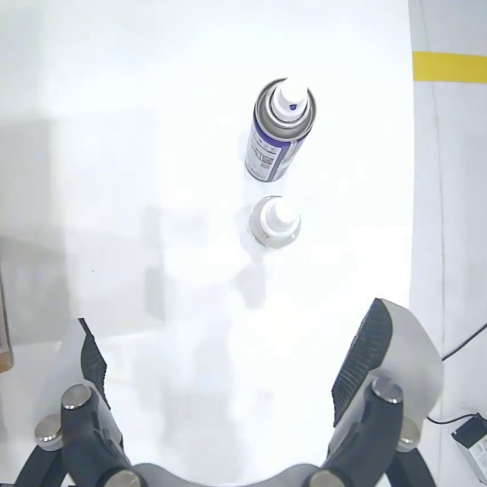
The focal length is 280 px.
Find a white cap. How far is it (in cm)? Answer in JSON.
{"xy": [290, 95], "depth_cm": 17.1}
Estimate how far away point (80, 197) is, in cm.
28.2
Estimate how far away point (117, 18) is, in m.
0.266
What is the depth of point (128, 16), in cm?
26.6
